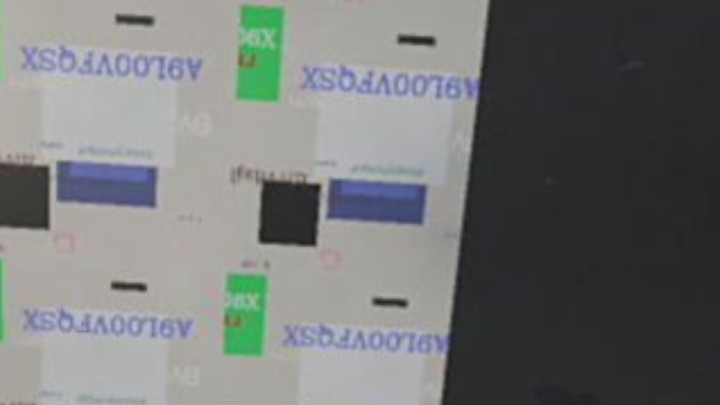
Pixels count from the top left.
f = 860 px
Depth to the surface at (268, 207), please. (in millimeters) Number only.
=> 269
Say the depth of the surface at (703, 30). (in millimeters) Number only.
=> 265
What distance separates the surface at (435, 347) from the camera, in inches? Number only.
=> 11.2
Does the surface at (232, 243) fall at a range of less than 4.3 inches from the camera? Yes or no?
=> No
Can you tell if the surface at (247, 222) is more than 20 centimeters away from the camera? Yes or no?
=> Yes
